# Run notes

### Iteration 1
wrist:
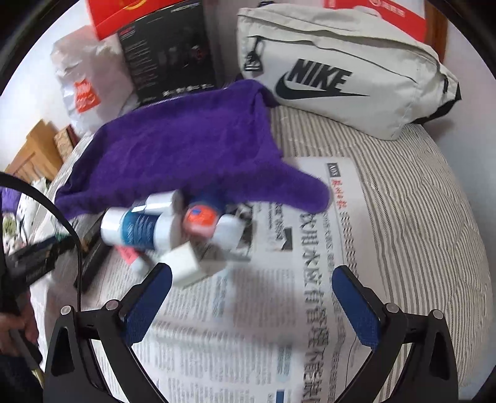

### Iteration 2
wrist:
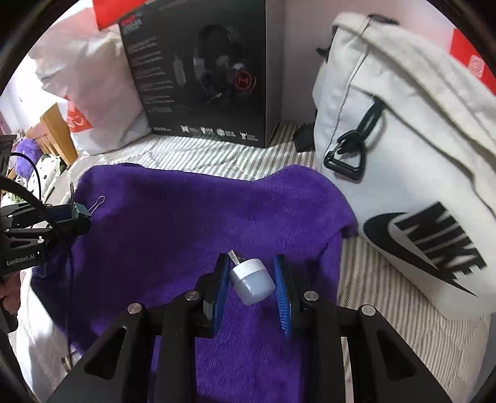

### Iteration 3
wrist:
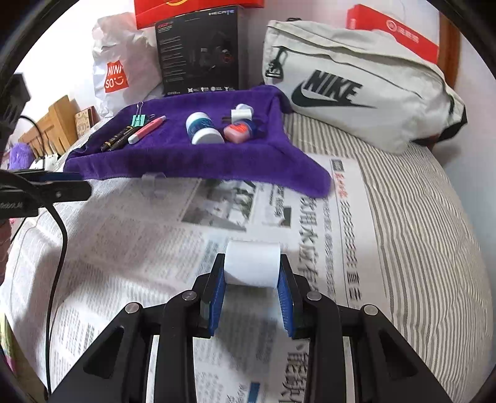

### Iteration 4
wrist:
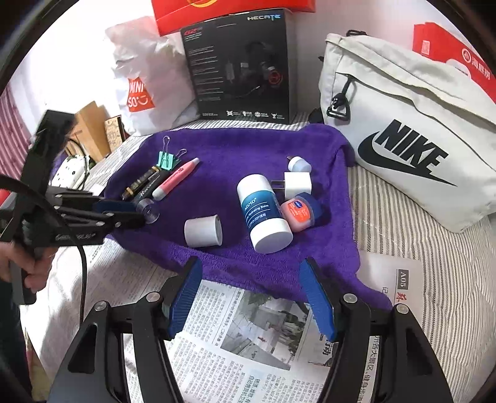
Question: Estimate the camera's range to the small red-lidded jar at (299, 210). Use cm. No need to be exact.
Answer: 18

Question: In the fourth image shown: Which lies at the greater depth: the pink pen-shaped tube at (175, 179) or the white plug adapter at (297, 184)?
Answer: pink pen-shaped tube

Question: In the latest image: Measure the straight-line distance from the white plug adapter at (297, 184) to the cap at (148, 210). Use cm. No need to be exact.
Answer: 18

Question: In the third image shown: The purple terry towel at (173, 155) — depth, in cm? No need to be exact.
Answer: 18

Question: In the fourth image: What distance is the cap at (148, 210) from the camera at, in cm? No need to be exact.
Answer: 21

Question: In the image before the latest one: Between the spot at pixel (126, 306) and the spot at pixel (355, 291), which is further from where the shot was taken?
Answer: spot at pixel (355, 291)

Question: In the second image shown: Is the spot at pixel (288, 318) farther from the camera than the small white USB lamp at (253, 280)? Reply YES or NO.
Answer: NO

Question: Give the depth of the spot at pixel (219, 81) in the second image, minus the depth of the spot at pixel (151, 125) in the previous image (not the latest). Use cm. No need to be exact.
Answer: -9

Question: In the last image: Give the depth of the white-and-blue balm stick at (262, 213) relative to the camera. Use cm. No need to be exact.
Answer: 16

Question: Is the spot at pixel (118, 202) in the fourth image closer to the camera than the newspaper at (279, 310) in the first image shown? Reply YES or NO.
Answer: NO

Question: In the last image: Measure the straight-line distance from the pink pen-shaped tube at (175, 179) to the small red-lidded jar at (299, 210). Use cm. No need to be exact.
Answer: 17

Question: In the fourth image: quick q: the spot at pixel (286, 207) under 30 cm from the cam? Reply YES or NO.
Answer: YES

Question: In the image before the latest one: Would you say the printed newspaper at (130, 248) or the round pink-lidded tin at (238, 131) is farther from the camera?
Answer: round pink-lidded tin

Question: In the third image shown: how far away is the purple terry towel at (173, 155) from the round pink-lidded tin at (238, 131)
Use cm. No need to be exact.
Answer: 9

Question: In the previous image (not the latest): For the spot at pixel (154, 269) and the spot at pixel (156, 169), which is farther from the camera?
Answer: spot at pixel (156, 169)

